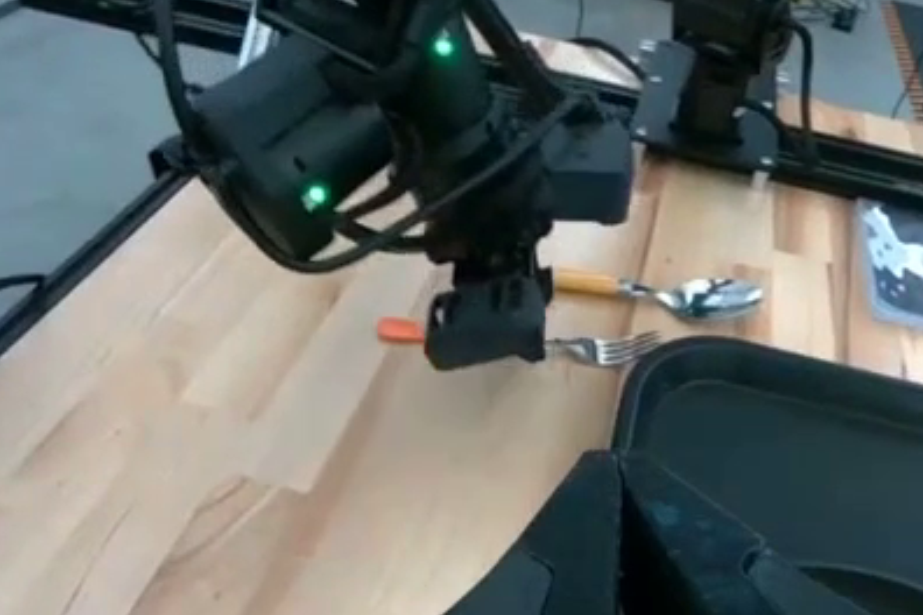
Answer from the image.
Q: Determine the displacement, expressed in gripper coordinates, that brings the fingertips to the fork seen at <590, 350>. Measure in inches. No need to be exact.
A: right: 1 inch; down: 5 inches; forward: 14 inches
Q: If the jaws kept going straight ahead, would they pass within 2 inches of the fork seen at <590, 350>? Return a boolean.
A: false
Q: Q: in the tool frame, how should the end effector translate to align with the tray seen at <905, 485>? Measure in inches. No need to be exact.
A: right: 8 inches; down: 7 inches
